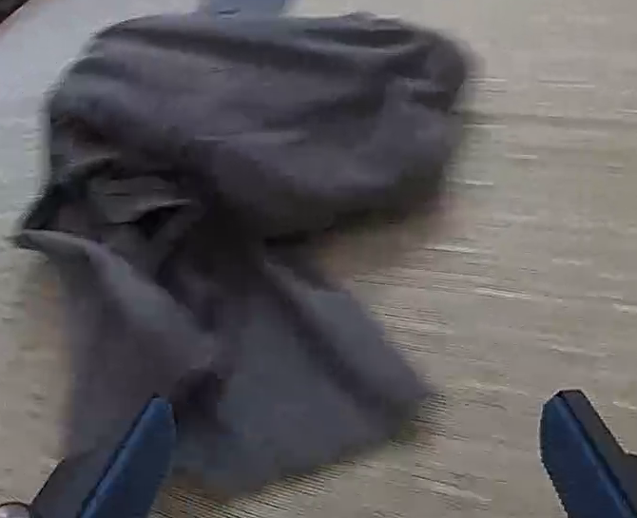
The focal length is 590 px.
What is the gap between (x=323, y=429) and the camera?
0.22m

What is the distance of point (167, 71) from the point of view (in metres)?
0.30

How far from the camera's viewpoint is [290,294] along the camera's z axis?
10.48 inches

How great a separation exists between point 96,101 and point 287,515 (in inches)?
9.42

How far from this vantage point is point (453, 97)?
1.011ft

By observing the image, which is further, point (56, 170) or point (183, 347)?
point (56, 170)

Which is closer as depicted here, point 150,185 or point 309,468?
point 309,468

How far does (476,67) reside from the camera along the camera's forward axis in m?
0.35

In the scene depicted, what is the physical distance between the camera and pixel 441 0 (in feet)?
1.40

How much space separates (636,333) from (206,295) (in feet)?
0.63

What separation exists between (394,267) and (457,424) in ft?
0.28

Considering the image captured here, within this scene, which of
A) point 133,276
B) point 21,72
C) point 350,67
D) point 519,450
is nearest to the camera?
point 519,450

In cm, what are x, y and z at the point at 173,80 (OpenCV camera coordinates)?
(-7.8, -9.4, 29.7)

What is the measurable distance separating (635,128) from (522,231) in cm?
10.0

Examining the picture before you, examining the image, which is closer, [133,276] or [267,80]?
[133,276]

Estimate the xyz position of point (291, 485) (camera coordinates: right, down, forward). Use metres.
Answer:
(-0.011, 0.086, 0.213)

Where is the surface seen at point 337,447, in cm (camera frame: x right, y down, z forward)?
(0.7, 7.2, 21.8)

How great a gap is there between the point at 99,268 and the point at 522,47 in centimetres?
29.6

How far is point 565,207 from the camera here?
26.2 centimetres

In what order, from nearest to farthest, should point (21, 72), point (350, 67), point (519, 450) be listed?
point (519, 450) < point (350, 67) < point (21, 72)

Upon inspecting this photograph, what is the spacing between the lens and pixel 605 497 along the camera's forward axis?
71mm

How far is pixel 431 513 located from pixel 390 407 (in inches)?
1.79

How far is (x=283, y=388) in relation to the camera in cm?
24.0
